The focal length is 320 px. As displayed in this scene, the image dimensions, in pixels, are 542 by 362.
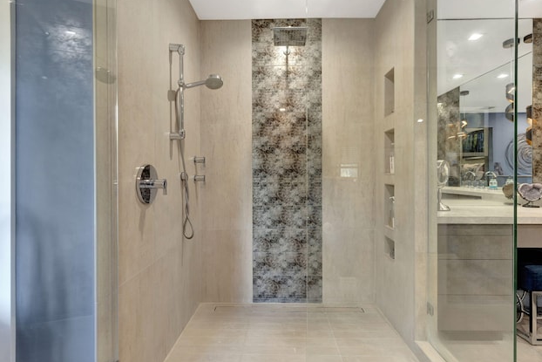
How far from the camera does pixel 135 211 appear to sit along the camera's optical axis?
5.02 ft

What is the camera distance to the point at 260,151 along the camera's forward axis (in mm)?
2787

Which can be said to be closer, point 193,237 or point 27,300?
point 27,300

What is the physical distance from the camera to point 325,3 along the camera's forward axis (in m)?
1.89

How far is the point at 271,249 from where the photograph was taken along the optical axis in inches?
110

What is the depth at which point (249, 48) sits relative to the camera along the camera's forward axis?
9.11ft

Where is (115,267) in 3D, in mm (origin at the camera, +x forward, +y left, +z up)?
(943, 461, -256)

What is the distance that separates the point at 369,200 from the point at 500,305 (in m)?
0.77

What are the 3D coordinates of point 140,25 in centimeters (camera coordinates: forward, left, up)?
(161, 66, 79)

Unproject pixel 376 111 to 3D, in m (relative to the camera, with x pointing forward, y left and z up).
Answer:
(1.77, -0.59, 0.39)

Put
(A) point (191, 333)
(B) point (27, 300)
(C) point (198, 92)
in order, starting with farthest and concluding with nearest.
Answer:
(C) point (198, 92), (A) point (191, 333), (B) point (27, 300)

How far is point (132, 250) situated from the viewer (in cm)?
150

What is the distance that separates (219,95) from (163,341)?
192 cm

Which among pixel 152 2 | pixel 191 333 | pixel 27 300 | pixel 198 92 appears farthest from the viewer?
pixel 198 92

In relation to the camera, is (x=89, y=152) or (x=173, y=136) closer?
(x=89, y=152)

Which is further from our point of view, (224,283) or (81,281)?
(224,283)

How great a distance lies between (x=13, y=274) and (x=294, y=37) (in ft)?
7.77

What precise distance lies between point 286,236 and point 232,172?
2.43 ft

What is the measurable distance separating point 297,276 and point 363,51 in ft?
6.17

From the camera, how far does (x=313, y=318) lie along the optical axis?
73.9 inches

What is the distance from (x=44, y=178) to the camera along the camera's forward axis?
2.72 ft

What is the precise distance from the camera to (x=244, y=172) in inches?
110

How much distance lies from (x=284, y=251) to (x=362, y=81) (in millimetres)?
1604
